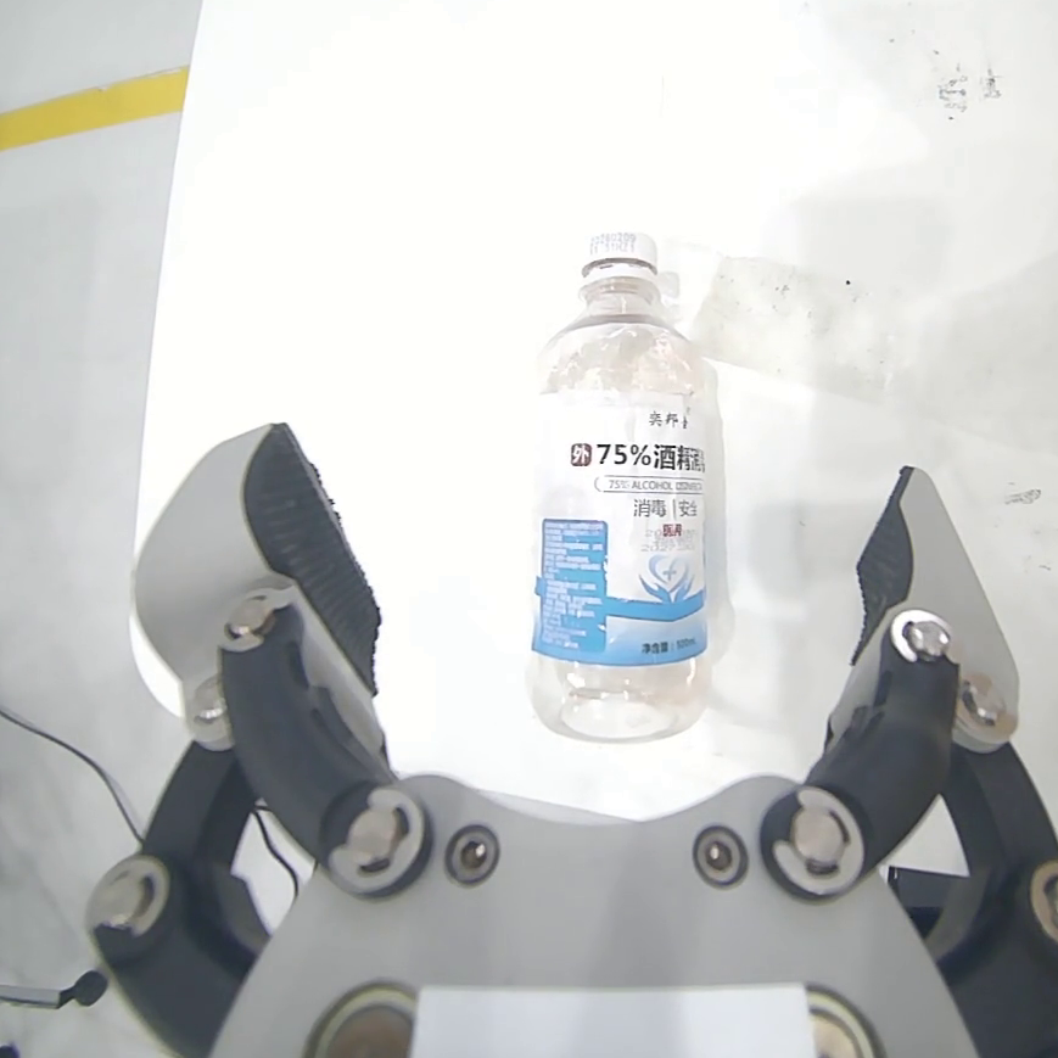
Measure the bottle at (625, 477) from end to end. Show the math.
Physical size ≈ 17.7 cm
Endpoints: (618, 741), (633, 233)
Apparent size = √((633 − 618)² + (741 − 233)²) = 508 px
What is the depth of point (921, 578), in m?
0.097
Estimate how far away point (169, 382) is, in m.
0.316
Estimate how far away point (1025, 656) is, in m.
0.214
